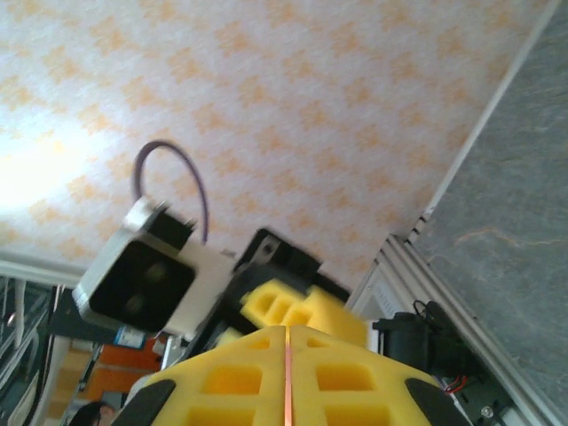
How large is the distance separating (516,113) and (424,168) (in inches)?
8.26

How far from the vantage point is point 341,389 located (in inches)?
2.84

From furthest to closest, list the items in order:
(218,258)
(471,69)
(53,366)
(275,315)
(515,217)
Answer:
(53,366), (471,69), (515,217), (218,258), (275,315)

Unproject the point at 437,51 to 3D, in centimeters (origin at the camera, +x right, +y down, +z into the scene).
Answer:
(28.0, -29.6, 64.1)

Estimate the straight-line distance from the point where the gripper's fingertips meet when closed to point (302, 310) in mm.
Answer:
53

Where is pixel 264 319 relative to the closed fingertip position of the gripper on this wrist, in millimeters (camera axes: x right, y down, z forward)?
(-11, 15, 64)

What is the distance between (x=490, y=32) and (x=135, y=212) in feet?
2.370

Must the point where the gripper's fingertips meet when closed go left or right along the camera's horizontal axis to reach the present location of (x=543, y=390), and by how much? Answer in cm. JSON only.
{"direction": "right", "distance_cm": 30.7}

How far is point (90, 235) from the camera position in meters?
0.707

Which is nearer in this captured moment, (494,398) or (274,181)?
(494,398)

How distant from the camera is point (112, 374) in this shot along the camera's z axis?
3800 mm

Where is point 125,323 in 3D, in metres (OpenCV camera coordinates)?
(-0.076, 0.053, 0.162)

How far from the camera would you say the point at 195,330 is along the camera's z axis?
194 mm

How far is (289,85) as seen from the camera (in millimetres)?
632

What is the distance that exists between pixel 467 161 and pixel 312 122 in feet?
0.972

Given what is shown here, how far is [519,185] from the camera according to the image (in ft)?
1.707

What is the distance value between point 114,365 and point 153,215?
4.494m

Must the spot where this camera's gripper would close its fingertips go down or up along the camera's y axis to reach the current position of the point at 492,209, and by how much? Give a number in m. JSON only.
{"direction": "up", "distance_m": 0.037}

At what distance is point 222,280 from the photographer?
20.2cm

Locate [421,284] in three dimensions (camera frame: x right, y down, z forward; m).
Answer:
(0.255, 0.142, 0.660)

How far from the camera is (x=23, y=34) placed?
543 mm

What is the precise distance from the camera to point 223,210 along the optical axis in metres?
0.722

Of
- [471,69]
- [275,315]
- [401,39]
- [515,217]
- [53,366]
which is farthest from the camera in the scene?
[53,366]

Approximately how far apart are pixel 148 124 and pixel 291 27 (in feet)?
1.003

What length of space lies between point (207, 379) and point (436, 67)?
0.724m

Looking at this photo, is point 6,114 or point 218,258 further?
point 6,114
